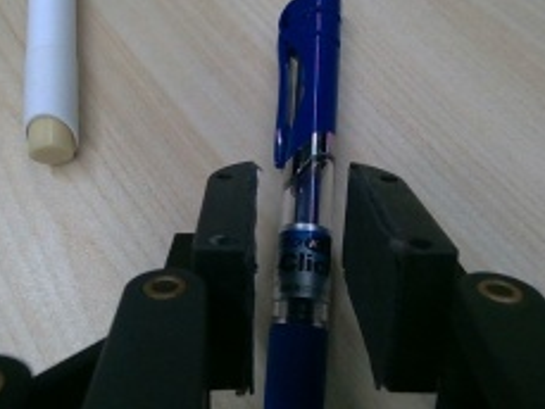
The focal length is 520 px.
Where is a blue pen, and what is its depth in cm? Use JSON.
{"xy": [310, 17], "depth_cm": 13.2}
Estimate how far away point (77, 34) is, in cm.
14.4
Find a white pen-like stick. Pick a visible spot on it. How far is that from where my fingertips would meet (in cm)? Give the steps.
Where the fingertips would meet: at (290, 196), depth ≈ 11.2 cm
White pen-like stick: at (51, 55), depth ≈ 13.2 cm
Ahead = object depth − fingertip depth = 13.2 − 11.2 = 2.0 cm
Right of the fingertips ≈ -5.9 cm
Down from the fingertips ≈ -3.5 cm
Total distance = √(ahead² + right² + down²) = √(2.0² + (-5.9)² + (-3.5)²) = 7.1 cm
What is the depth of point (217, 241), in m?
0.07
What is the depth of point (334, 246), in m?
0.10
